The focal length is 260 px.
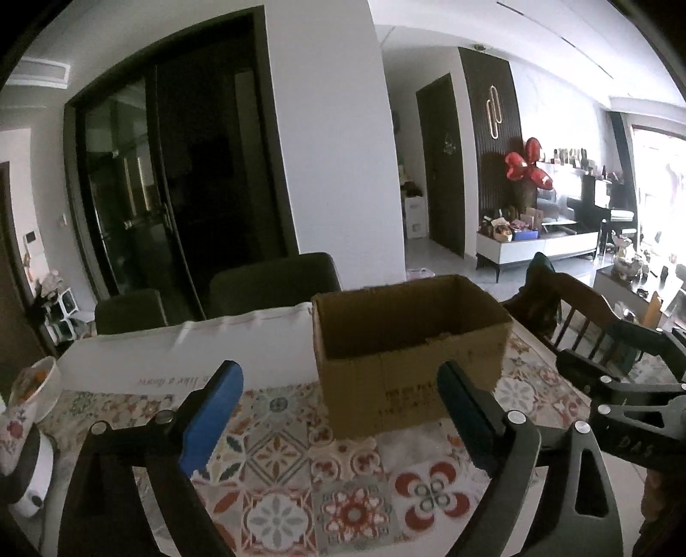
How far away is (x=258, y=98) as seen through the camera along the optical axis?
1.079 m

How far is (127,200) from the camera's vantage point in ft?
3.976

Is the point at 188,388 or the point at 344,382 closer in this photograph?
the point at 344,382

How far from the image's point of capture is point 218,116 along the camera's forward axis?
117.9cm

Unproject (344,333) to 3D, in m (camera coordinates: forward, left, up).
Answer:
(0.406, -0.008, -0.066)

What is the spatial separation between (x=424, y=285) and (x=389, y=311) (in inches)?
2.65

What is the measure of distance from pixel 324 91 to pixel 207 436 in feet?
4.807

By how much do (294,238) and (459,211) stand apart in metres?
2.112

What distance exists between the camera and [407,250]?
127.24 inches

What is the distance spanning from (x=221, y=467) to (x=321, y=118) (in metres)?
1.415

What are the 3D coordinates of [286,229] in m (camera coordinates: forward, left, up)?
(1.355, 0.286, 0.328)

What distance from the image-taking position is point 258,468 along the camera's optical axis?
28.3 cm

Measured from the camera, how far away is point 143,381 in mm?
451

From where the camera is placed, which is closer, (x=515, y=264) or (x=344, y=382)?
(x=344, y=382)

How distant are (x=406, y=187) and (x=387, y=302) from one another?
3632 millimetres

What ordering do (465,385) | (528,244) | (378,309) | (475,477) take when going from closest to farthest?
(465,385), (475,477), (378,309), (528,244)

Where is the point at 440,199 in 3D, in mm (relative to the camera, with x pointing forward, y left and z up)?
(3020, -1269, 1165)

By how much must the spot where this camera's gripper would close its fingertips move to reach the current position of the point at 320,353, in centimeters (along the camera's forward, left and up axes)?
(13.8, 2.0, -3.0)

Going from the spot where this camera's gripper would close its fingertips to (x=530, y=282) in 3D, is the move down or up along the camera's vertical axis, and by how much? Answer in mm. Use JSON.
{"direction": "up", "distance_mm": 58}

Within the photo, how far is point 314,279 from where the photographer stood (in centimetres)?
72.3

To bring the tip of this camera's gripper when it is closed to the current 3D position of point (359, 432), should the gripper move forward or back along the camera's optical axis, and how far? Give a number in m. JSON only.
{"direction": "forward", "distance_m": 0.180}

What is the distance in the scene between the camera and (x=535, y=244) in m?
2.006

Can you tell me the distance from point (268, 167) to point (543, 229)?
2660 mm

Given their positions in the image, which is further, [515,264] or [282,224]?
[515,264]

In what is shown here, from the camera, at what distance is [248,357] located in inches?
20.16

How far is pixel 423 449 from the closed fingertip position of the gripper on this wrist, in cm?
25.4

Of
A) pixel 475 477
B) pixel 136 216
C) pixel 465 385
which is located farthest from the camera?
pixel 136 216
